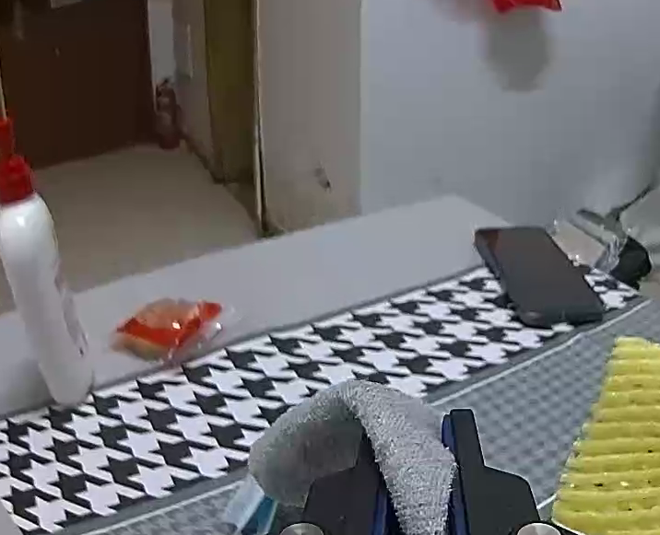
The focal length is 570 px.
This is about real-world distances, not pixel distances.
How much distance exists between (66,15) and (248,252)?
3.44 metres

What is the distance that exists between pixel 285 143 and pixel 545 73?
2.956ft

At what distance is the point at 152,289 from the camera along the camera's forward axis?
512mm

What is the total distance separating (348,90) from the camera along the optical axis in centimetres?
143.4

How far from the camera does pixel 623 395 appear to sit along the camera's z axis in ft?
0.54

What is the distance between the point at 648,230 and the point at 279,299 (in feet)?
5.92

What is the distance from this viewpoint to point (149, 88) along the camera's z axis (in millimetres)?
3594

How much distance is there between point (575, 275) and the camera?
18.81 inches

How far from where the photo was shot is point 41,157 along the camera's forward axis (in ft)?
11.30

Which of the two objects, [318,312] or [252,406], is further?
[318,312]

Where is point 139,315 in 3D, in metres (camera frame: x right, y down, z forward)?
(-0.154, 0.037, 0.439)

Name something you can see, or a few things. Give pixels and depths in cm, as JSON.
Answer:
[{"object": "grey sock", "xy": [404, 470], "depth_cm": 9.3}, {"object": "red packet", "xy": [169, 327], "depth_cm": 42.0}, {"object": "pump bottle", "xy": [40, 276], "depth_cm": 33.4}]

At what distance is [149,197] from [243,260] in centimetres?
246.7

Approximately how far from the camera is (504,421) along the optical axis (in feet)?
1.13

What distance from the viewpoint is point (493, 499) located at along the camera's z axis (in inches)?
3.42

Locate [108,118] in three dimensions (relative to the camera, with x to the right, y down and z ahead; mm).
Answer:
(-1521, -997, 3551)

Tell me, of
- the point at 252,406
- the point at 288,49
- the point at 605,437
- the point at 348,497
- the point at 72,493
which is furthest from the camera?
the point at 288,49
